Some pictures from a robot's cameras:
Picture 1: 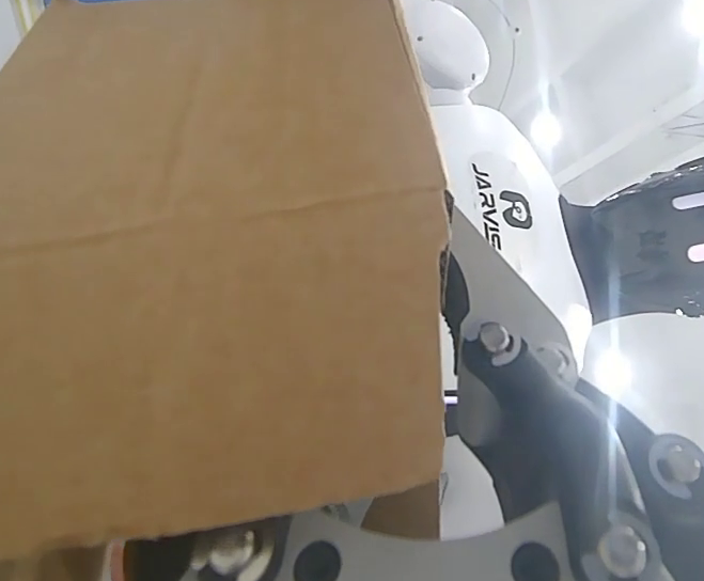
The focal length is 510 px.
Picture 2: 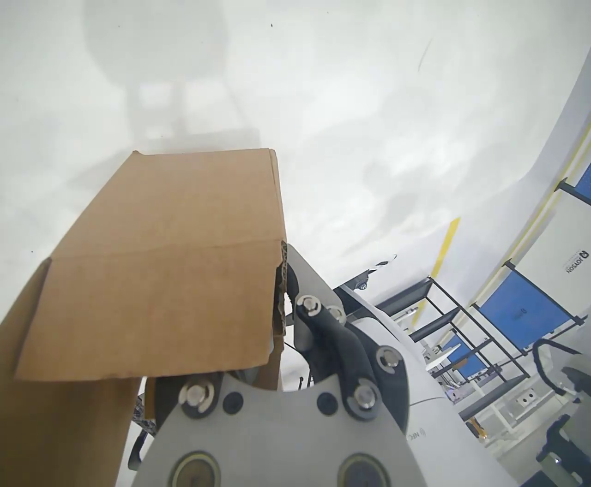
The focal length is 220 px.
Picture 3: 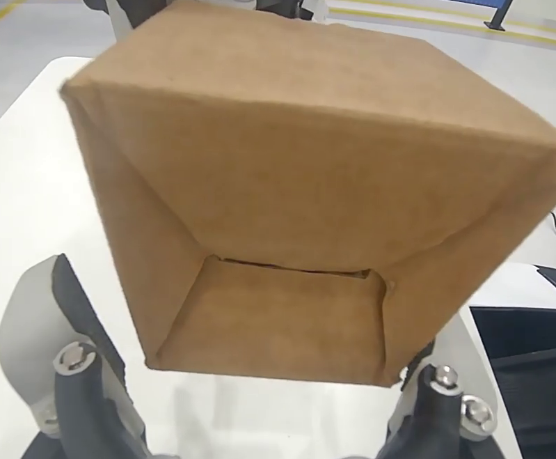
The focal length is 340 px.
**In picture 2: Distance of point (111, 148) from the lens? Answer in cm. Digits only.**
13

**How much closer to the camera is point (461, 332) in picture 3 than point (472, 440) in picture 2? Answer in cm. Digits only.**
23

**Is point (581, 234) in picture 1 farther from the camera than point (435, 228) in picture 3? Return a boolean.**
True

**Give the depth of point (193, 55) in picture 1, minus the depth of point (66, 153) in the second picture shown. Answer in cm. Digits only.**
-4

